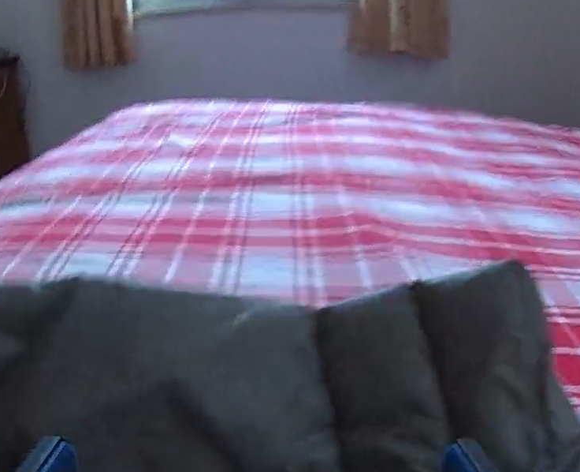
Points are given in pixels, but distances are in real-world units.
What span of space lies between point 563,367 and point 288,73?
185.9 cm

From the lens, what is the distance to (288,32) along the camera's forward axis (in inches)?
74.86

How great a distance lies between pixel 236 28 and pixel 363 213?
1.641m

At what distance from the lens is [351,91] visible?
77.99 inches

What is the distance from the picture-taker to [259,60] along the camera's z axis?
6.415ft

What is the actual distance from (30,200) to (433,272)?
511 millimetres

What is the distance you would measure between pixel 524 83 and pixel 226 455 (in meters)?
2.129

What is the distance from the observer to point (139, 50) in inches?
76.71

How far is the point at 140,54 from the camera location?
195.5 cm

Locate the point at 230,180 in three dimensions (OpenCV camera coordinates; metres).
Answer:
(-0.078, -0.074, 0.637)

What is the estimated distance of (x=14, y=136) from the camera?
1.962m

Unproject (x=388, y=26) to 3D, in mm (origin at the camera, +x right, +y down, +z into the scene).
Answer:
(400, -843, 1783)

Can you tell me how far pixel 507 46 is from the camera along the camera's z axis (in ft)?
5.951

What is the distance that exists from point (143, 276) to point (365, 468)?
273 mm

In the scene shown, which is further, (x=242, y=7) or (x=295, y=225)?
(x=242, y=7)

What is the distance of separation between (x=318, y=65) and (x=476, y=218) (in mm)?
1577

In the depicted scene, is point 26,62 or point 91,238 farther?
point 26,62

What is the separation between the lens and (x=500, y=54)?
183.1cm

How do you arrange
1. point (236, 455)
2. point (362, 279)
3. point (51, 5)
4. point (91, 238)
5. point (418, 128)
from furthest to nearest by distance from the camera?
point (51, 5) > point (418, 128) > point (91, 238) > point (362, 279) > point (236, 455)

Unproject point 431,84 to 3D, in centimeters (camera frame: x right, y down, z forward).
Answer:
(59.9, -65.0, 192.8)

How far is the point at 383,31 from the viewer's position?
180.7 centimetres

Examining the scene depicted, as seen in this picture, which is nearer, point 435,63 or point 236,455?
point 236,455

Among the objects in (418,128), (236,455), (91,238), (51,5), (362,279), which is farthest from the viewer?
(51,5)
